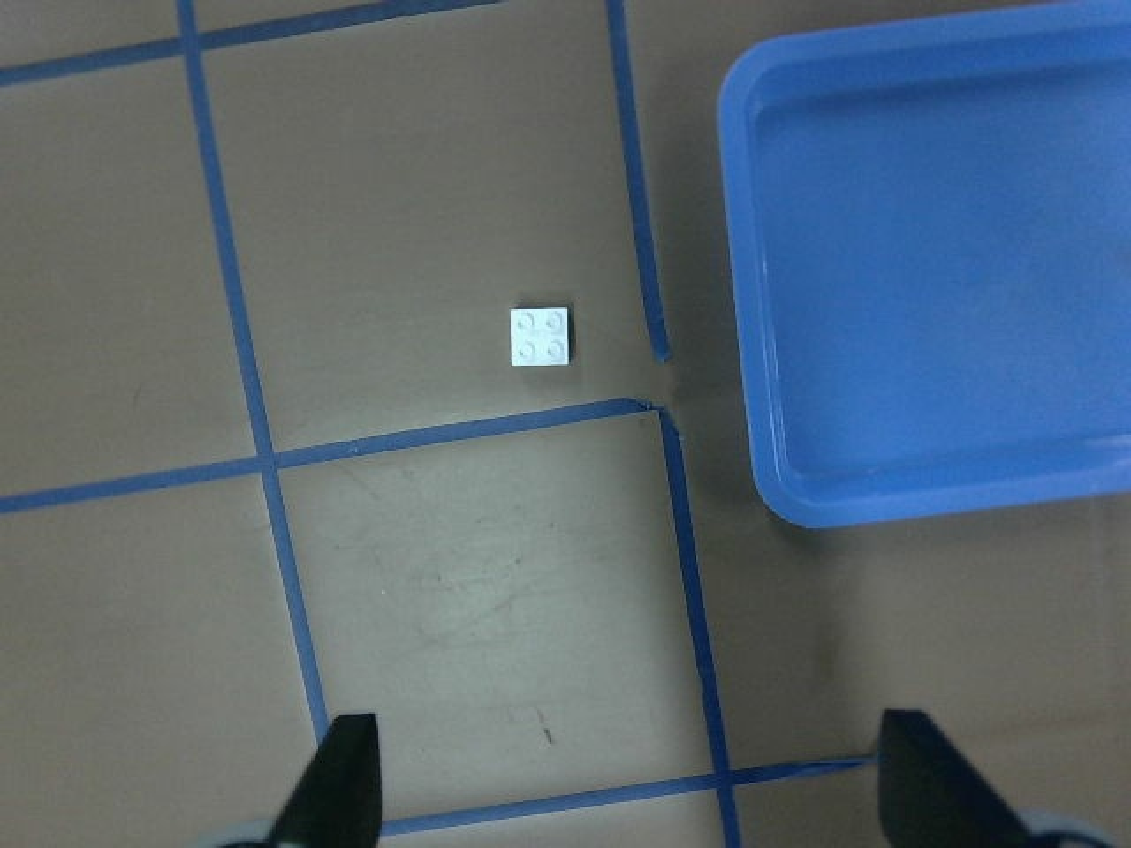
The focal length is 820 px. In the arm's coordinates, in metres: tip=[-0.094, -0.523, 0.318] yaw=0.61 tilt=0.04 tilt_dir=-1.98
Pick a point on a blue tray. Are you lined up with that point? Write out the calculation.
Blue tray: pixel (928, 172)
Spot straight below the gripper: (608, 456)
Gap right in the picture: about 0.179 m
Gap up in the picture: about 0.159 m
Picture right, in the arm's axes = (cos(yaw), sin(yaw)) = (cos(0.61), sin(0.61)) = (0.820, 0.573)
Picture up, in the arm's axes = (-sin(yaw), cos(yaw)) = (-0.573, 0.820)
Move = gap right * picture right + gap up * picture up = 0.179 * (0.820, 0.573) + 0.159 * (-0.573, 0.820) = (0.056, 0.233) m
New position = tip + move = (-0.094, -0.523) + (0.056, 0.233) = (-0.038, -0.290) m
Distance to move = sqrt(0.056^2 + 0.233^2) = 0.240 m
Lined up (within 0.02 m)? 0.240 >= 0.02, so no
